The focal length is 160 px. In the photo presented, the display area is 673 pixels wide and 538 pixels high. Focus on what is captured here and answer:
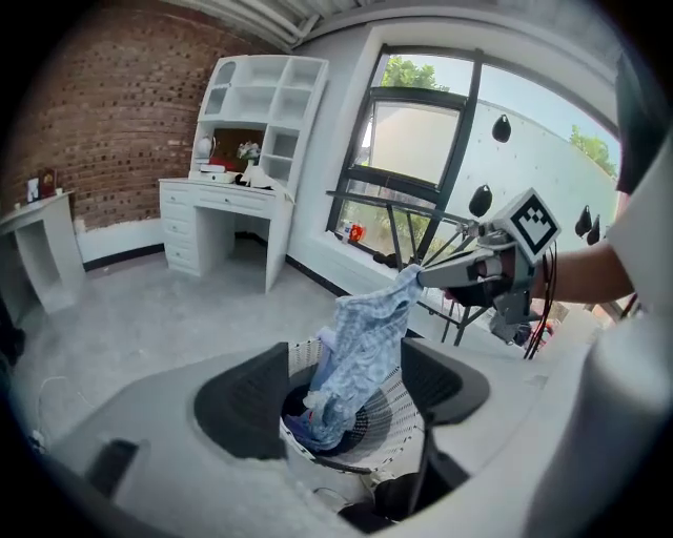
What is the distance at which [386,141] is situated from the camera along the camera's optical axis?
1.244 meters

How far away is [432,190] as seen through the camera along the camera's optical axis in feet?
3.478

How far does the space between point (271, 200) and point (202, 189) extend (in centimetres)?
50.7

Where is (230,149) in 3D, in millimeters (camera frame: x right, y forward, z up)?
(-1235, 1319, 1269)

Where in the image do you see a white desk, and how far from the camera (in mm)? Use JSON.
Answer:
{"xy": [226, 215], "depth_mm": 1261}

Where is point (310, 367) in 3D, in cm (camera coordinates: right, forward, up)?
(-11.5, 51.6, -37.9)

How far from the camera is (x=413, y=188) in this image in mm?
1140

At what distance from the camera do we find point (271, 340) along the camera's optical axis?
0.828 meters

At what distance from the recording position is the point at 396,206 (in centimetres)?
56.9

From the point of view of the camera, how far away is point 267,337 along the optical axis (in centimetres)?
83.7

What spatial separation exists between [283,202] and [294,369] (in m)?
1.028

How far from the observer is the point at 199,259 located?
0.994 m

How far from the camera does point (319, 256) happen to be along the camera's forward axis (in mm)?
1445

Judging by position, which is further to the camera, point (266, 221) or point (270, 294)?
point (266, 221)

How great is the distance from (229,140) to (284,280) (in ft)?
5.440

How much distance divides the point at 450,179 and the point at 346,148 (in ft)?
3.110

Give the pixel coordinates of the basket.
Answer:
(406, 425)

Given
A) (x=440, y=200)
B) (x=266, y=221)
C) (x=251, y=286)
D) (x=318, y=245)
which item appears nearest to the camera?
(x=440, y=200)

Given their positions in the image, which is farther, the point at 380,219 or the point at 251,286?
the point at 380,219

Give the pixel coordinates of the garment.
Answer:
[364, 343]
